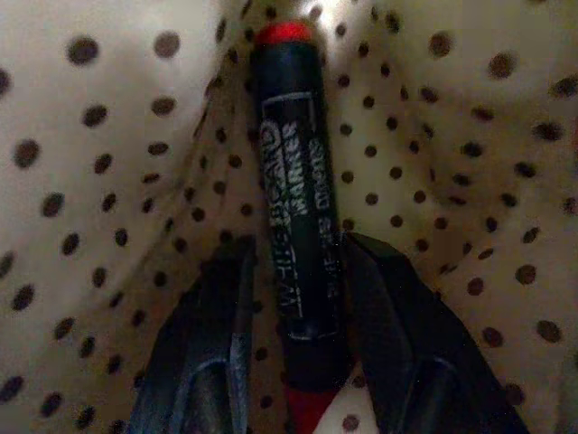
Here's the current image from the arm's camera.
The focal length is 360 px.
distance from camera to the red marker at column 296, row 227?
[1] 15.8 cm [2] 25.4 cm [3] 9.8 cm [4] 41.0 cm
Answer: 3
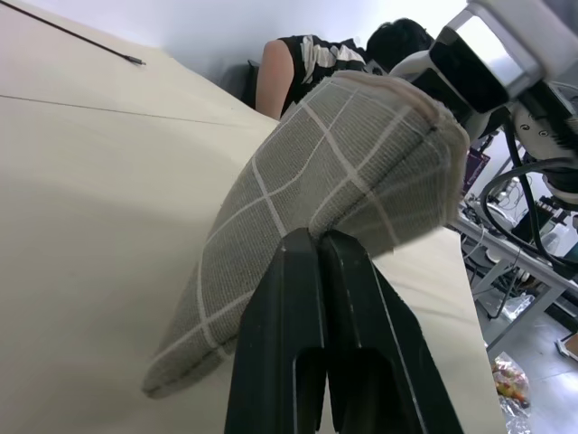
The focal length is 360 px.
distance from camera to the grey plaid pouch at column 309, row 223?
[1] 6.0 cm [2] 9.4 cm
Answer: 2
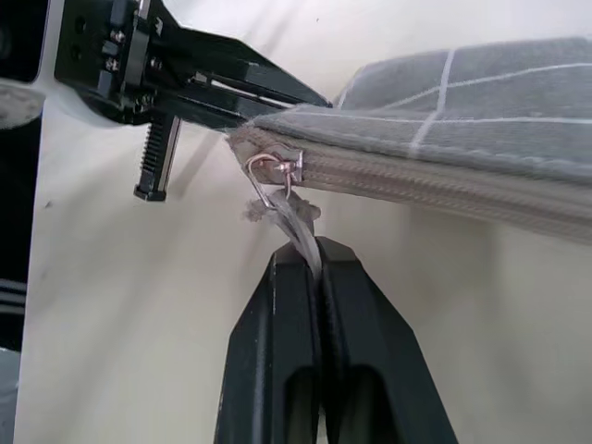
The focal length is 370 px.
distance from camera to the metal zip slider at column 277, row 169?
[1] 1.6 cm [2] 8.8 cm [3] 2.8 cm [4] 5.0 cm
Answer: 2
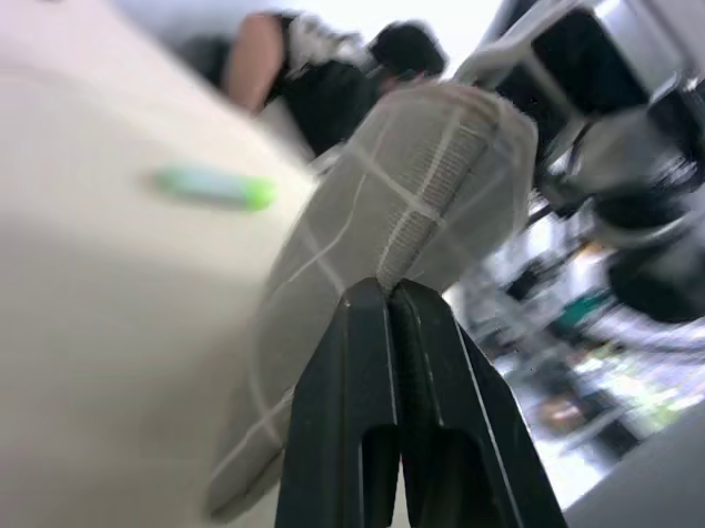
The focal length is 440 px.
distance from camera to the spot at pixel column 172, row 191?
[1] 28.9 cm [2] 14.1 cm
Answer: 1
